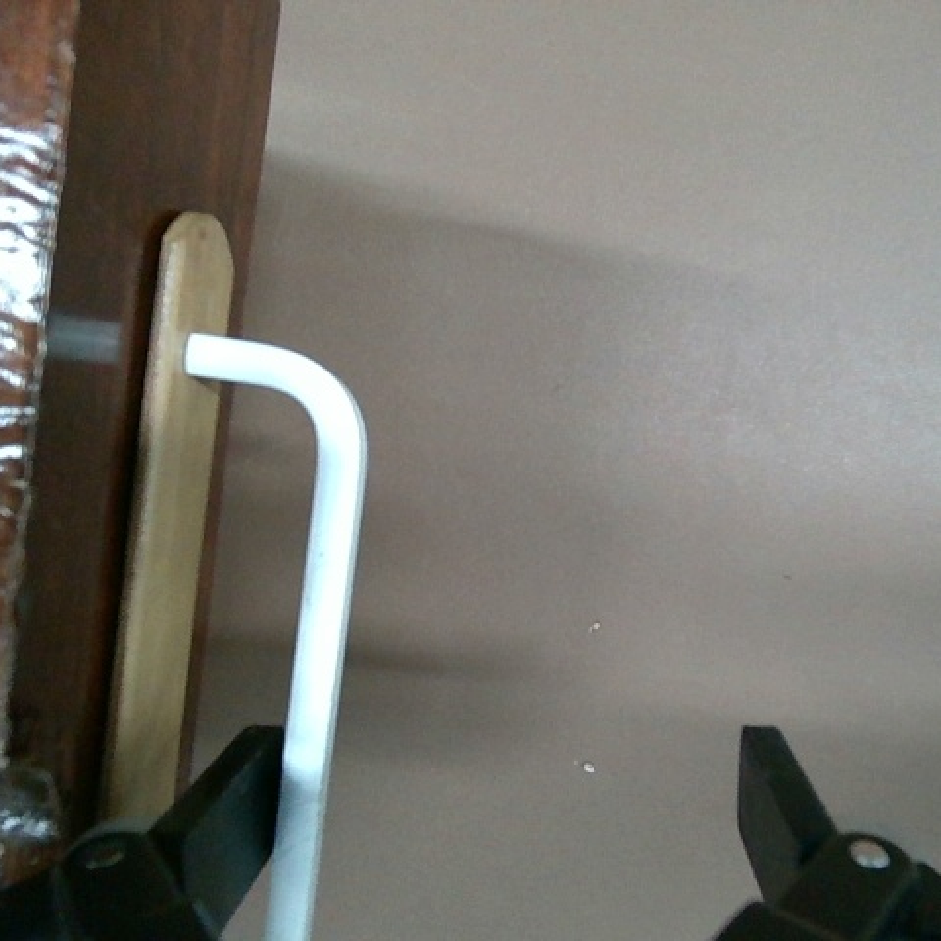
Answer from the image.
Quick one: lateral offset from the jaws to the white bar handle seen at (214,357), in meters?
left by 0.05
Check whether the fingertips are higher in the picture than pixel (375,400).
no
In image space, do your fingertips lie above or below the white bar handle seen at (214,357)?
below
